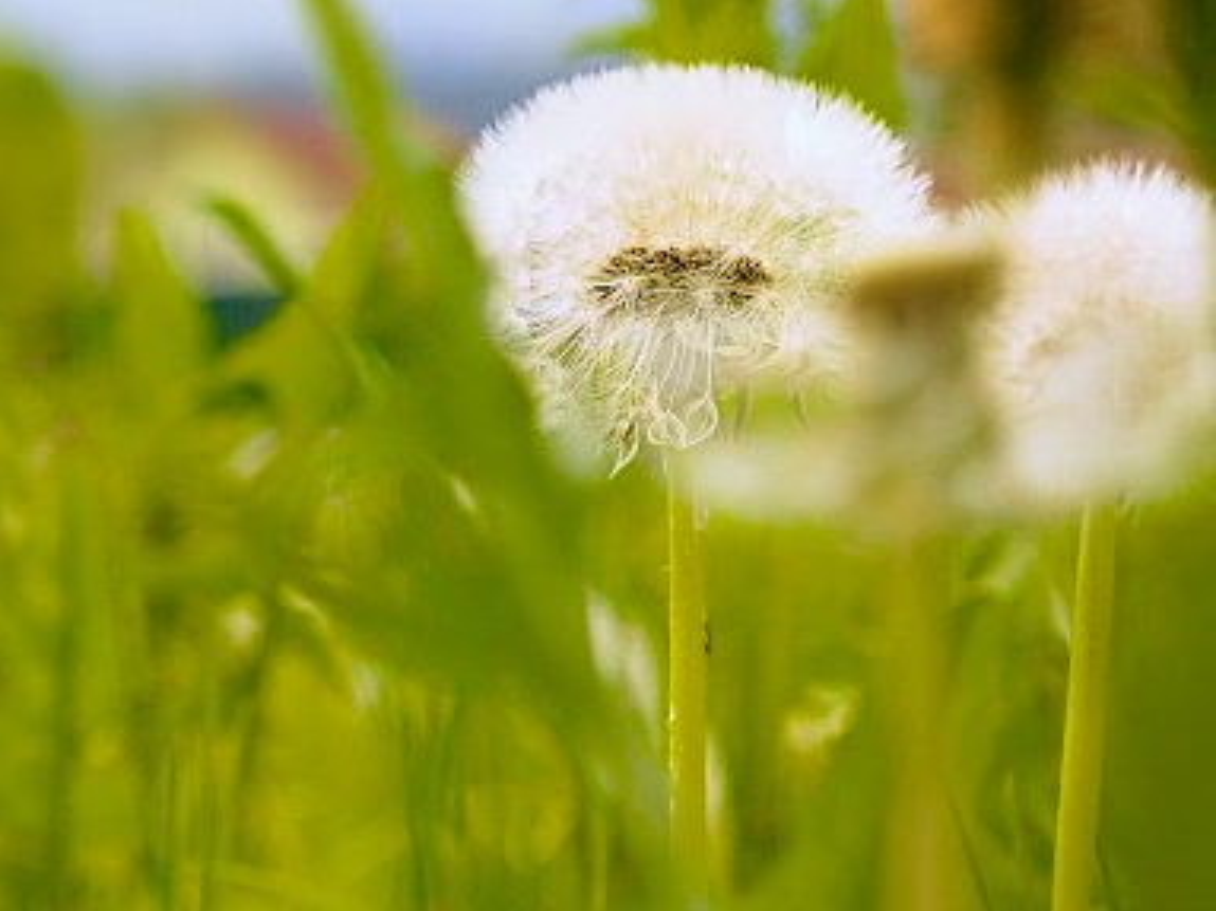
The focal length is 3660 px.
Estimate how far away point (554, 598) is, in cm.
29.1
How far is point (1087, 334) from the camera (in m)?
0.353
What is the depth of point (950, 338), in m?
0.275
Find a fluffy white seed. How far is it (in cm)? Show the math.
Position in the image: (677, 239)
Edge pixels: (493, 306), (906, 160)
Apparent span = √((906 − 493)² + (306 − 160)²) = 438 px
Real span ≈ 4.7 cm
Depth = focal length × real span ÷ apparent span = 3660 × 4.7 ÷ 438 = 39.3 cm
